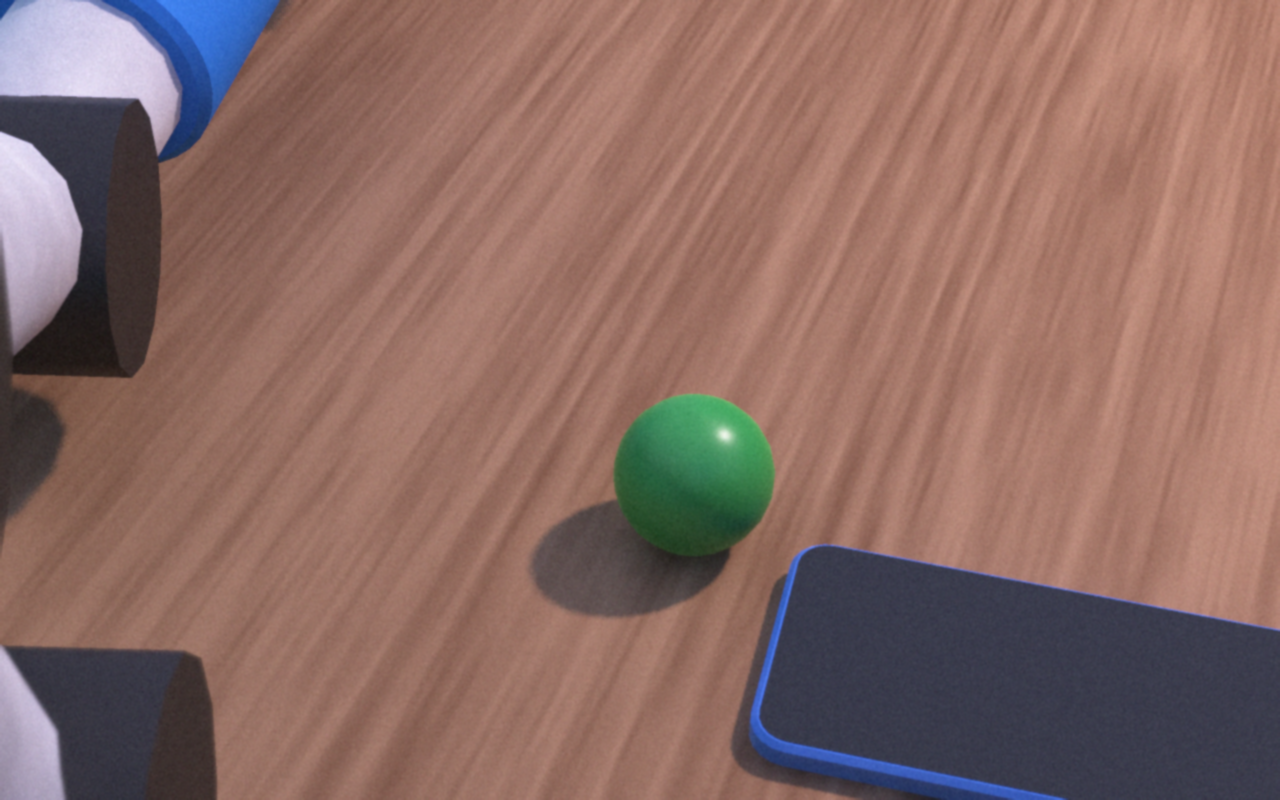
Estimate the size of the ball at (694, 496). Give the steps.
Real span ≈ 4.2 cm
Opposite edges: (694, 394), (694, 555)
Span in pixels = 555 − 394 = 161 px
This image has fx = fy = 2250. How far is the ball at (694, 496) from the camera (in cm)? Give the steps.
Depth = focal length × real span / span in pixels = 2250 × 4.2 / 161 = 58.7 cm
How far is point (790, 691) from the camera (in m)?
0.555
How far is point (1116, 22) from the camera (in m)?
0.827
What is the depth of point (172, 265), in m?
0.691
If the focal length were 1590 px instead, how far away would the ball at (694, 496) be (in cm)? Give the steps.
Depth = focal length × real span / span in pixels = 1590 × 4.2 / 161 = 41.5 cm
